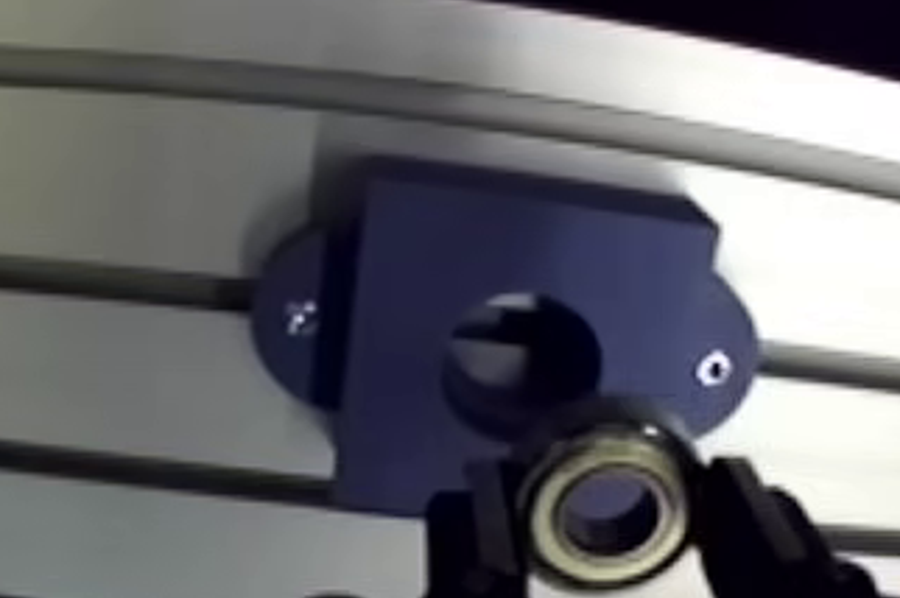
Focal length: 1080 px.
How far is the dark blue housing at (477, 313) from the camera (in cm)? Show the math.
Real size ≈ 10.1 cm
Opposite edges: (275, 371), (713, 246)
Apparent size = √((713 − 275)² + (371 − 246)²) = 455 px
Distance = focal length × real size ÷ apparent size = 1080 × 10.1 ÷ 455 = 24.0 cm
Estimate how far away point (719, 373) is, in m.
0.248
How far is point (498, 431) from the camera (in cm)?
24.2
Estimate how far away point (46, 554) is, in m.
0.277
